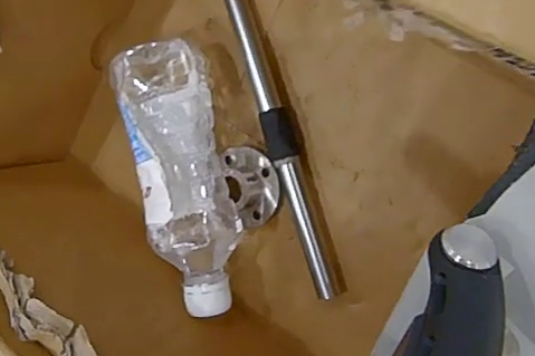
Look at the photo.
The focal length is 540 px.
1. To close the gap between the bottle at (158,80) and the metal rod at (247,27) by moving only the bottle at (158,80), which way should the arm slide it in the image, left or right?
Right.
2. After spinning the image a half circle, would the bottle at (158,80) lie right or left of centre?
Right.
